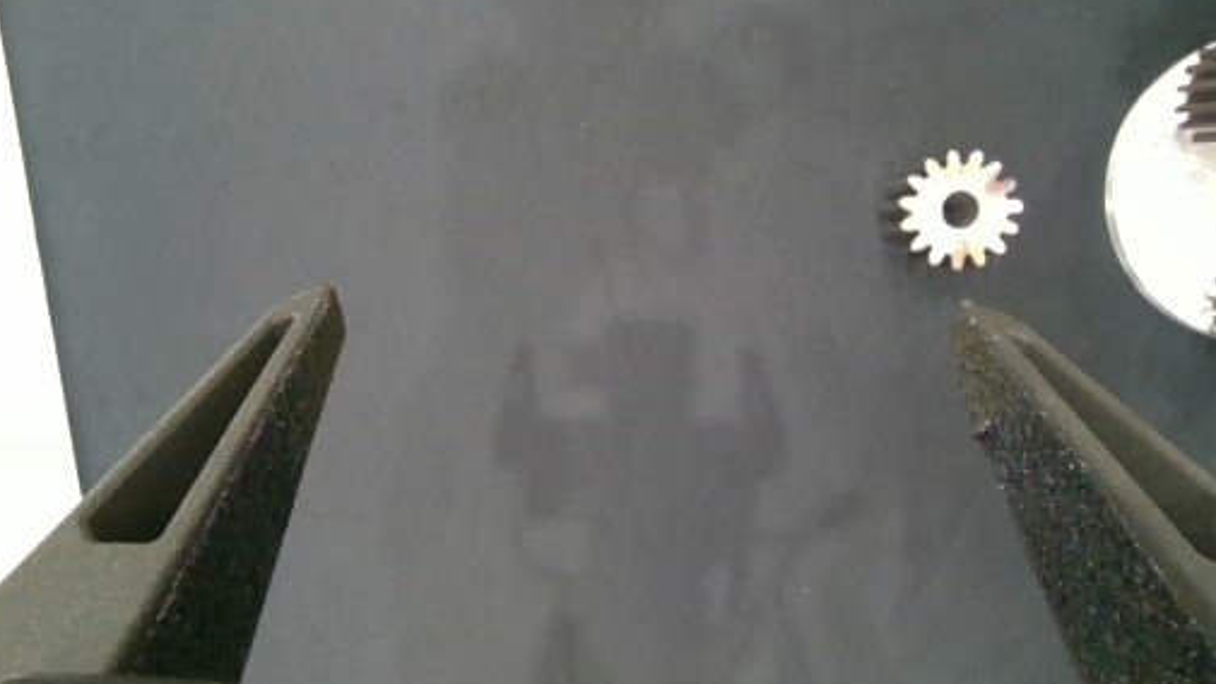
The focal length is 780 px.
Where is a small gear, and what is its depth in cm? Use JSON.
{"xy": [957, 210], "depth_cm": 34.9}
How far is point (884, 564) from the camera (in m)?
0.37
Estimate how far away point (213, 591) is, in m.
0.08
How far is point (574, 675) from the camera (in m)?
0.39
